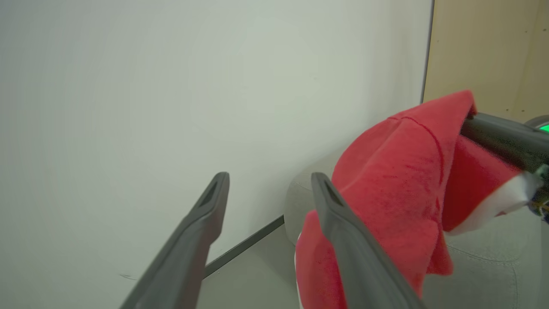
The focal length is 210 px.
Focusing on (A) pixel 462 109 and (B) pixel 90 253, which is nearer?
(A) pixel 462 109

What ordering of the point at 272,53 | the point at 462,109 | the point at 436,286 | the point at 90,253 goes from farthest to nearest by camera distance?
the point at 272,53
the point at 90,253
the point at 436,286
the point at 462,109

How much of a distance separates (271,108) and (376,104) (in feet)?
2.575

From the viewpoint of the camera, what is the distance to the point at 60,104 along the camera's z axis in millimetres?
428

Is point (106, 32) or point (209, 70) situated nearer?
point (106, 32)

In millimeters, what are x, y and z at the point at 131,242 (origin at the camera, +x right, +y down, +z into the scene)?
(-412, 226, 578)

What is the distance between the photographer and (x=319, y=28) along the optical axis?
2.660 ft

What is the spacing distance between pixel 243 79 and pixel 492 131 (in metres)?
0.643

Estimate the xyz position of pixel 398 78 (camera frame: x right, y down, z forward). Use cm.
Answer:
(79.4, -54.6, 130.2)

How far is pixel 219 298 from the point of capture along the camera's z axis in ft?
2.211

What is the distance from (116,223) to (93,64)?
40.0 cm

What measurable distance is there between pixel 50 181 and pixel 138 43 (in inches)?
14.92

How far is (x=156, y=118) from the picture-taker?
550mm

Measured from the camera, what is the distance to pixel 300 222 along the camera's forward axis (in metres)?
0.625

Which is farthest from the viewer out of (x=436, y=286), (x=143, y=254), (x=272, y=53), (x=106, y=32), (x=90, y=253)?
(x=272, y=53)

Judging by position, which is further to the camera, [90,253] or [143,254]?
[143,254]

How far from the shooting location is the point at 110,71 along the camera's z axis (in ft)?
1.531

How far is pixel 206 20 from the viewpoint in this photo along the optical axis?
558 millimetres

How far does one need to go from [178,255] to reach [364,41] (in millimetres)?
1235

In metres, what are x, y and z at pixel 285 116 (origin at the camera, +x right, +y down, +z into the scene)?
(0.044, -0.186, 0.818)

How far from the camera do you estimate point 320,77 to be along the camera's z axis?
884 mm

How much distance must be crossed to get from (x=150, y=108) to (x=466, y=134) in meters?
0.622

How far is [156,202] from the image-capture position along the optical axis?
59.9 cm
